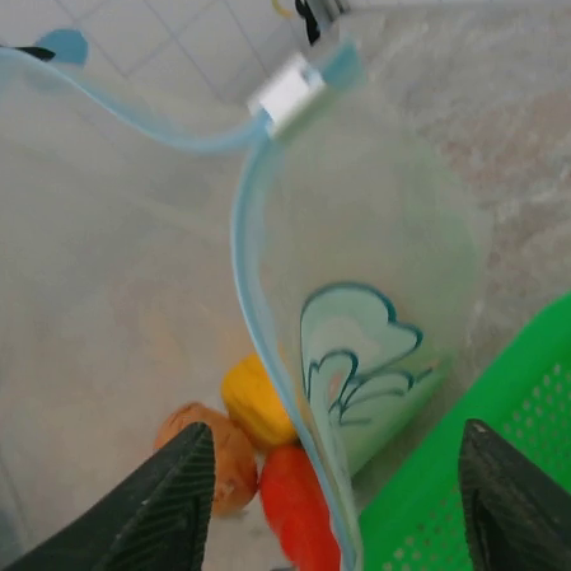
Question: If a depth map placed the small white slider at (289, 92) at the distance where the yellow fruit at (251, 399) really is, would the mapped distance for the small white slider at (289, 92) be too low or too high?
(a) too low
(b) too high
Answer: (b) too high

Question: If you cropped rows off the bottom of the photo one at a time, which of the red chili at (302, 520) or the yellow fruit at (251, 399) would disappear first?
(a) the yellow fruit
(b) the red chili
Answer: (b) the red chili

